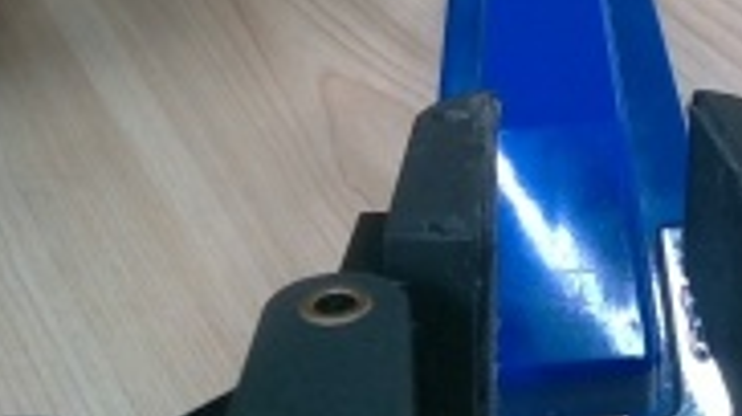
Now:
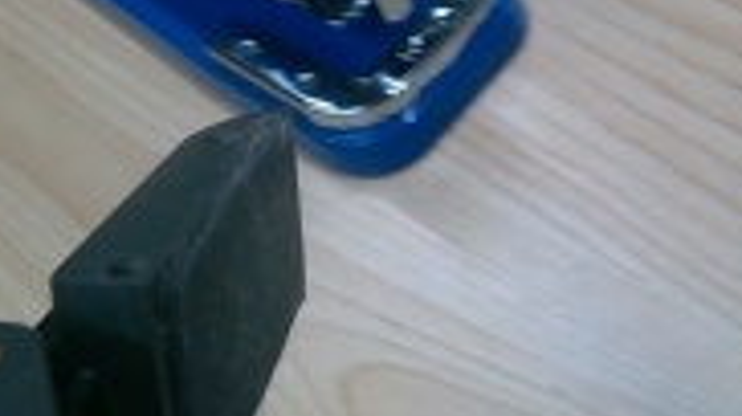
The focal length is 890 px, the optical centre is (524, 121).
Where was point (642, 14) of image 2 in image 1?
out of view
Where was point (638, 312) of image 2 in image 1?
out of view
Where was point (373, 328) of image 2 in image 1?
out of view
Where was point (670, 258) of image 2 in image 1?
out of view
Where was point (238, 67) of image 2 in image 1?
out of view
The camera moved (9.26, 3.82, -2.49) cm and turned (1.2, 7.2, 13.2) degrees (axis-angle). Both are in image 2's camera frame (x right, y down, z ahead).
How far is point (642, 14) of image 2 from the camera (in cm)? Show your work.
Same point in image 1: out of view, so can't triangulate
Depth by eye ≈ 19.8 cm
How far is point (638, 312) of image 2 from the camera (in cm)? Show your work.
Same point in image 1: out of view, so can't triangulate
Depth by eye ≈ 15.7 cm
